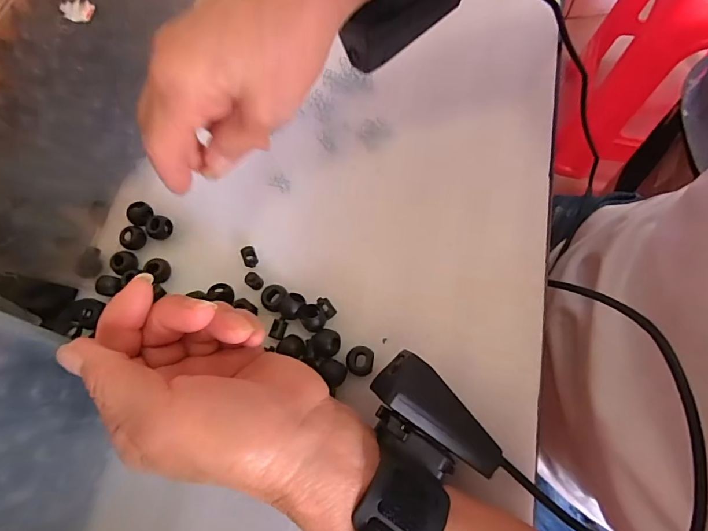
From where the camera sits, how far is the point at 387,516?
181 mm

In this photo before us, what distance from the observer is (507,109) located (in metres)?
0.36

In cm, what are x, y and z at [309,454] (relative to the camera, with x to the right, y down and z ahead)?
(-1.9, 8.2, 18.0)

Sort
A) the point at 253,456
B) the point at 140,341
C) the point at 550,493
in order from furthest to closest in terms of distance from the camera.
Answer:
the point at 550,493 → the point at 140,341 → the point at 253,456

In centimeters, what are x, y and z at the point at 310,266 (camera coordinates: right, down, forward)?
(-3.3, 0.1, 31.3)

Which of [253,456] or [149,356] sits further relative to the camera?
[149,356]

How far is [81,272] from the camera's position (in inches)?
12.88

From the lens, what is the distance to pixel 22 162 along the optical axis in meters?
0.37

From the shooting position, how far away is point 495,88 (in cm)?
37.0

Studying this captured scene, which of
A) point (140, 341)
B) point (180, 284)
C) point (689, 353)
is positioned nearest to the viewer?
point (140, 341)

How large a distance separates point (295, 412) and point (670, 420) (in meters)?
0.24

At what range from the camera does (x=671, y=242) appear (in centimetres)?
31.0

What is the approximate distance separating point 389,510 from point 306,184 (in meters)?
0.24

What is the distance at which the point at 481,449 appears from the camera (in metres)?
0.23

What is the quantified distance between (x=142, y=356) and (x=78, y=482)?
11.7 centimetres

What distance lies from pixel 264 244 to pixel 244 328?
0.402 ft

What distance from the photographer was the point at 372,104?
1.164 ft

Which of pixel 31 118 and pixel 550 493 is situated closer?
pixel 31 118

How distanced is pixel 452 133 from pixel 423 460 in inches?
10.03

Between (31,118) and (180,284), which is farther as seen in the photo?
(31,118)

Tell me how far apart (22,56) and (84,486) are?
0.38 meters

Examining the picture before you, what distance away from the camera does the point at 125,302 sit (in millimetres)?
208

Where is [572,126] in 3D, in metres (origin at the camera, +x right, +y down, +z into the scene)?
(0.761, -0.485, 1.458)
